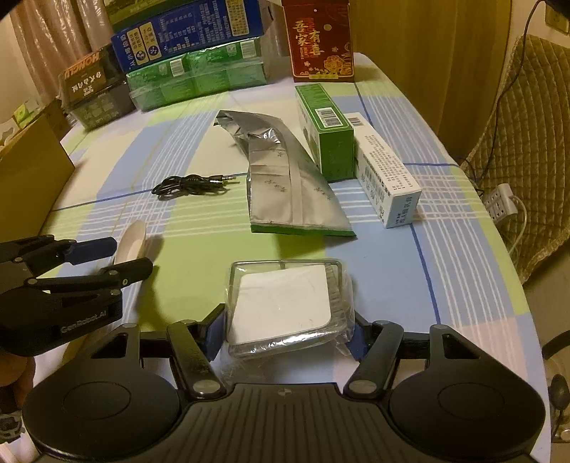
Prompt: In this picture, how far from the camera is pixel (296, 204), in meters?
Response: 0.189 m

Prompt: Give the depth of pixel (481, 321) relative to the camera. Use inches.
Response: 5.8 in

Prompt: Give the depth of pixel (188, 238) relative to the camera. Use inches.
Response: 9.0 in

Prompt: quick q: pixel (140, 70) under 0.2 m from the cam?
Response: No

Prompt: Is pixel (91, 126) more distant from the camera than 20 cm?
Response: Yes

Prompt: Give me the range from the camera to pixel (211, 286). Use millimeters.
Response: 196 mm

